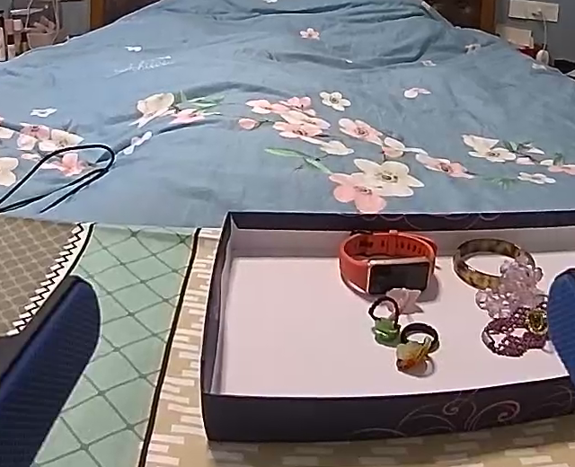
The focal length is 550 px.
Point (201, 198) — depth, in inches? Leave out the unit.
24.1
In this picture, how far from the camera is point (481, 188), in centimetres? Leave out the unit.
71.8
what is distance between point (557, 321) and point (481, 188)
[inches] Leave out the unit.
25.5
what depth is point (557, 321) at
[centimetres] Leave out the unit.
10.9
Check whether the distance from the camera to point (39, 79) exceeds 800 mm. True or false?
true
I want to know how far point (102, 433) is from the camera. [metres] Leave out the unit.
0.249
